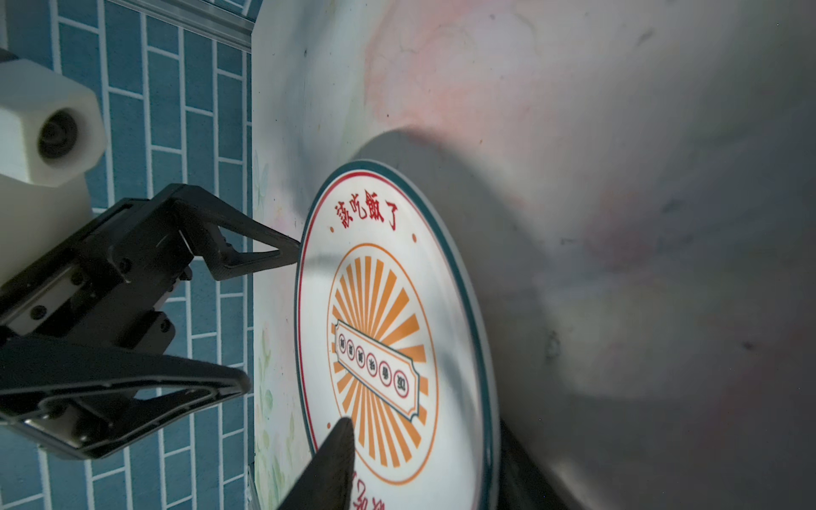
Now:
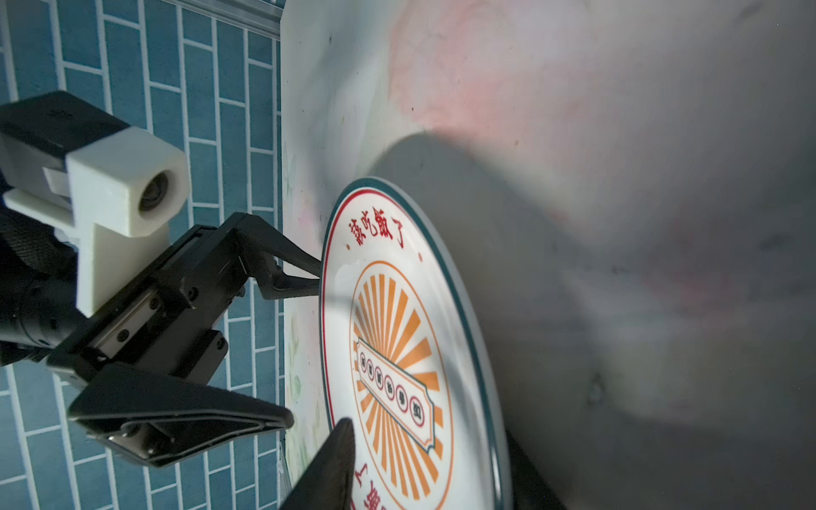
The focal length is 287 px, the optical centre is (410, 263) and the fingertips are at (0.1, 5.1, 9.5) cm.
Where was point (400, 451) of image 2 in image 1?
[380, 423]
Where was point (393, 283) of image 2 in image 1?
[381, 264]
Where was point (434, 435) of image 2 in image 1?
[418, 404]
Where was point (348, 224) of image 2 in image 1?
[334, 207]
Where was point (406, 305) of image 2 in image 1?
[395, 285]
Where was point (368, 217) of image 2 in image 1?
[357, 200]
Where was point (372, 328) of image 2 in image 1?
[355, 309]
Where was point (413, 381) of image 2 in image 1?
[398, 355]
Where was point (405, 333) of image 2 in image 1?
[392, 311]
